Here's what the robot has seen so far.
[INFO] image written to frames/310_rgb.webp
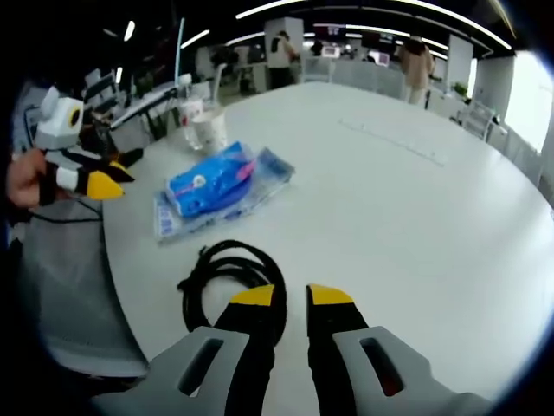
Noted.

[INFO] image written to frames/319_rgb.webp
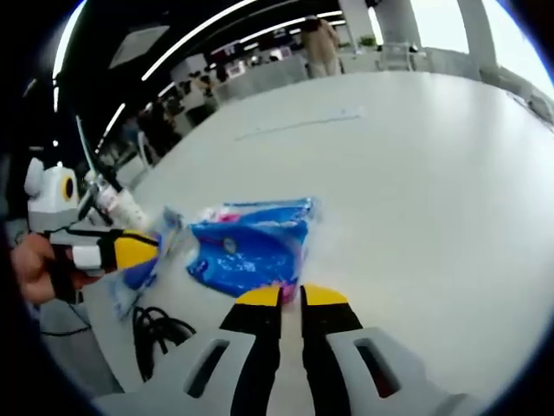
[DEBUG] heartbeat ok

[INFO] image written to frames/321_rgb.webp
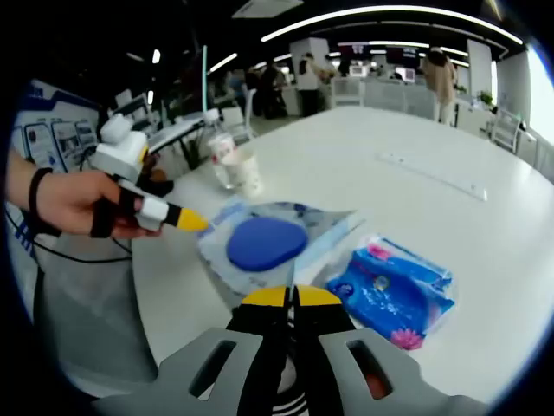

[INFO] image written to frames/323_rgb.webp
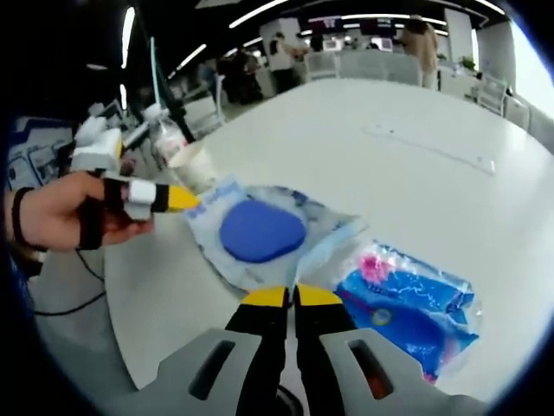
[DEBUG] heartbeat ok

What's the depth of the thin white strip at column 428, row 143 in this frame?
It's about 24.8 cm away.
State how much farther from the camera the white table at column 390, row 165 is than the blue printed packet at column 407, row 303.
Close to 13.8 cm.
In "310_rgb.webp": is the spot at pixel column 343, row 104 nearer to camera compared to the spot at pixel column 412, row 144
no
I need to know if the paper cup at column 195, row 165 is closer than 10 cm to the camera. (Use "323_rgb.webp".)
no
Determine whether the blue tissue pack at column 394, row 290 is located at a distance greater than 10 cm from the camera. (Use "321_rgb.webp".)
yes
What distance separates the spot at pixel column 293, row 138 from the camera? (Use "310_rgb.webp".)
37.3 cm, roughly.
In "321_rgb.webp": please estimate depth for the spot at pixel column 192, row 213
About 21.1 cm.
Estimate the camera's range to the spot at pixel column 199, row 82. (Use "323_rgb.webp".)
I'd say 331.1 cm.
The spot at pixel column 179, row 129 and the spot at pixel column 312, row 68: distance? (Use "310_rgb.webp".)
It's about 272.5 cm.
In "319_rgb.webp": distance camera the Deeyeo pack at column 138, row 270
Close to 18.4 cm.
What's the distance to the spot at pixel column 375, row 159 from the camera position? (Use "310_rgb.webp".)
That's 30.9 cm.
